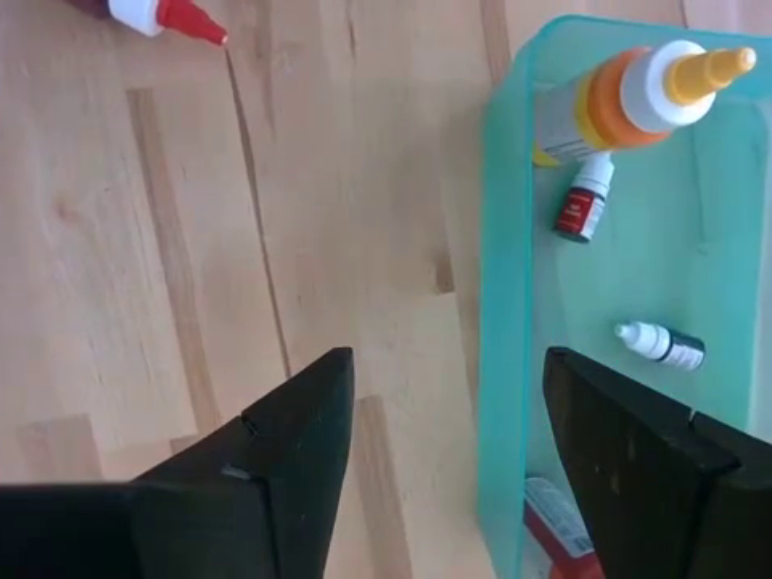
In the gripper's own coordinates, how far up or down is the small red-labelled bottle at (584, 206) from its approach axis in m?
up: 0.004 m

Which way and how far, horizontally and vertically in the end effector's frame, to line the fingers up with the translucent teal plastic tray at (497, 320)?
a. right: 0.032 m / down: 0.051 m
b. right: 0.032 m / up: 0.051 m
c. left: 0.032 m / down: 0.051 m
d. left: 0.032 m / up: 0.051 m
a

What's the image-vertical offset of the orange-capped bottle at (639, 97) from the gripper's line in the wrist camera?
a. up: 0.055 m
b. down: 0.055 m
a

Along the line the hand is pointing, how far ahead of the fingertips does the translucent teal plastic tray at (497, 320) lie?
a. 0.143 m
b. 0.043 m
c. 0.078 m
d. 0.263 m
a

